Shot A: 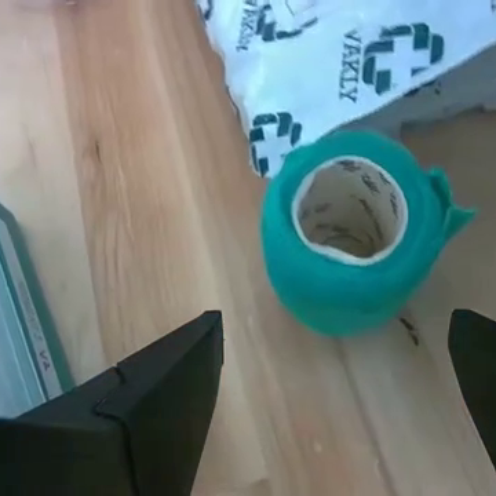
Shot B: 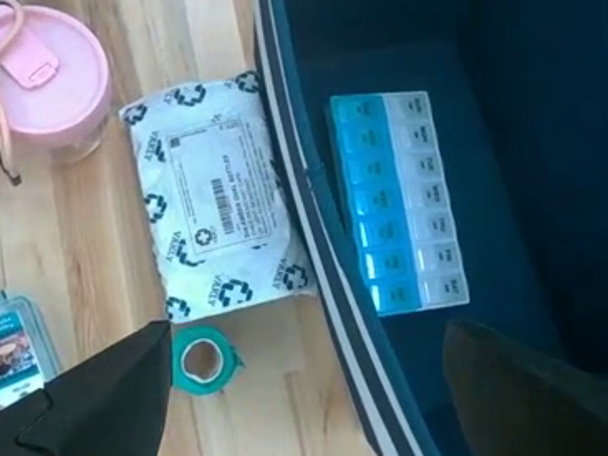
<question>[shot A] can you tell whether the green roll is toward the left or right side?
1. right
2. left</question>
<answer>1</answer>
